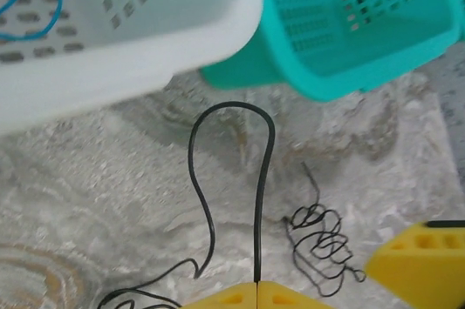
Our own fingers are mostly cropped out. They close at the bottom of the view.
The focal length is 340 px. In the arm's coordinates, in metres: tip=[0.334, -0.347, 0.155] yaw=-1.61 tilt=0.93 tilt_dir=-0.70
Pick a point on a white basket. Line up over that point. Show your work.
White basket: pixel (137, 25)
Going straight down, the gripper lands at: (107, 278)
Offset right in the image ≈ -0.011 m (measured in the arm's xy plane; from this camera angle, the point appears right of the landing spot)
Offset up in the image ≈ 0.132 m
Image right, in the arm's axes = (cos(yaw), sin(yaw)) = (cos(-1.61), sin(-1.61)) = (-0.039, -0.999)
Image up, in the arm's axes = (-sin(yaw), cos(yaw)) = (0.999, -0.039)
Move = offset right · image right + offset up · image up = -0.011 · (-0.039, -0.999) + 0.132 · (0.999, -0.039) = (0.132, 0.006) m
Target = tip + move = (0.334, -0.347) + (0.132, 0.006) = (0.466, -0.341) m
Length of the move = √(0.132² + 0.006²) = 0.132 m
Already lined up (within 0.02 m)? 0.132 ≥ 0.02, so no
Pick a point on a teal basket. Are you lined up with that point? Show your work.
Teal basket: pixel (345, 29)
Going straight down, the gripper lands at: (107, 278)
Offset right in the image ≈ 0.213 m
Offset up in the image ≈ 0.246 m
Image right, in the arm's axes = (cos(yaw), sin(yaw)) = (cos(-1.61), sin(-1.61)) = (-0.039, -0.999)
Image up, in the arm's axes = (-sin(yaw), cos(yaw)) = (0.999, -0.039)
Move = offset right · image right + offset up · image up = 0.213 · (-0.039, -0.999) + 0.246 · (0.999, -0.039) = (0.237, -0.222) m
Target = tip + move = (0.334, -0.347) + (0.237, -0.222) = (0.571, -0.569) m
Length of the move = √(0.237² + (-0.222)²) = 0.325 m
Lined up (within 0.02 m)? 0.325 ≥ 0.02, so no
